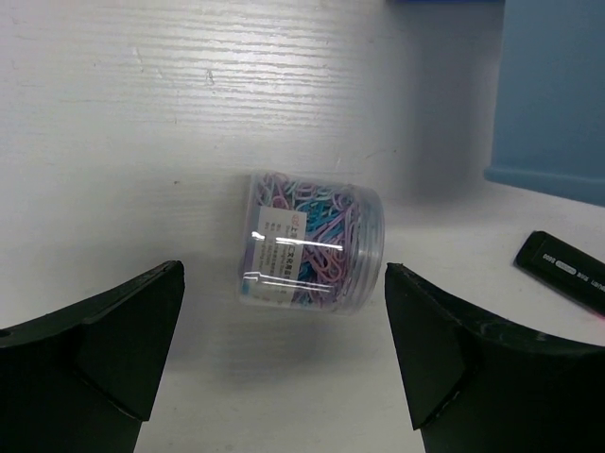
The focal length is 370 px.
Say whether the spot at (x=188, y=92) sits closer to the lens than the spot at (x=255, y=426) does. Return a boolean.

True

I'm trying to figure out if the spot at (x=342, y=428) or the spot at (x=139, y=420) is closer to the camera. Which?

The spot at (x=139, y=420).

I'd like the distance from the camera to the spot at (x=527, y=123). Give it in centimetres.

10.3 centimetres.

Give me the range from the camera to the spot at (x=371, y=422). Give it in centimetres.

23.2 centimetres.

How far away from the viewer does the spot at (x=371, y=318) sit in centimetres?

21.4 centimetres.

